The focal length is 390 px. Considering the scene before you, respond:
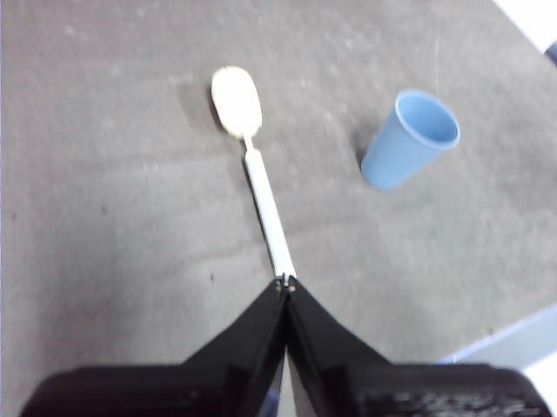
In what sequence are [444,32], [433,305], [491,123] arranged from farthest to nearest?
[444,32], [491,123], [433,305]

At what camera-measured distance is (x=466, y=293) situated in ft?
1.548

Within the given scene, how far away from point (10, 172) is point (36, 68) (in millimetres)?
141

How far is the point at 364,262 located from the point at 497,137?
39.1cm

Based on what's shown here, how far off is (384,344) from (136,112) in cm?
36.9

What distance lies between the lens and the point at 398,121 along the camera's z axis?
0.434m

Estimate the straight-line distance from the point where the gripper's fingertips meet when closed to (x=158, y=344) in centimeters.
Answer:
24.3

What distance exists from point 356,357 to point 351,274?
35.9 centimetres

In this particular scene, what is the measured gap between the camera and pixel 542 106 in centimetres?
77.7

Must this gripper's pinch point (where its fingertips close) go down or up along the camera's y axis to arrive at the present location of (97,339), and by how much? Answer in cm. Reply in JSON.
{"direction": "down", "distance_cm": 7.8}

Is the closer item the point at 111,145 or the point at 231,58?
the point at 111,145

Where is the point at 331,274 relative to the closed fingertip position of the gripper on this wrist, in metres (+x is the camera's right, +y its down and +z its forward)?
(0.050, 0.043, 0.291)

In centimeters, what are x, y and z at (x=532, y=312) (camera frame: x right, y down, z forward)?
(30.5, 12.8, 49.0)

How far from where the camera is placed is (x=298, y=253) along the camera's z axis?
424 mm

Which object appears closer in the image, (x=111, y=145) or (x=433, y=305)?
(x=111, y=145)

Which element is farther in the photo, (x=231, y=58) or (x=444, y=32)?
(x=444, y=32)

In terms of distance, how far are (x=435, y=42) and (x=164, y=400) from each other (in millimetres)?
855

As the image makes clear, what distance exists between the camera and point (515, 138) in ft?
2.242

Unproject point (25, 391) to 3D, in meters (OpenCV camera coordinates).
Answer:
(-0.189, 0.133, 0.288)

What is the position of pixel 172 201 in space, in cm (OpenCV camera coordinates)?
(-11.6, -0.8, 40.7)

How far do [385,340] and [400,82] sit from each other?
436 mm

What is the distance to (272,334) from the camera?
10.0 cm

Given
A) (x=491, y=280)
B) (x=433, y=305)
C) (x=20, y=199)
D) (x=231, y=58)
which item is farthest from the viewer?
(x=231, y=58)

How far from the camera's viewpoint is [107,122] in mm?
430

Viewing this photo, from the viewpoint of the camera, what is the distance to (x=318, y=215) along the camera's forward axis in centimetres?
46.0

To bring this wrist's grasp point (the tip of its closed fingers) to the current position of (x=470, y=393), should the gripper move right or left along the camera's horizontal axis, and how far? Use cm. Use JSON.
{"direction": "right", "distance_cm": 2.5}

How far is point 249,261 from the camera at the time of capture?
1.311 feet
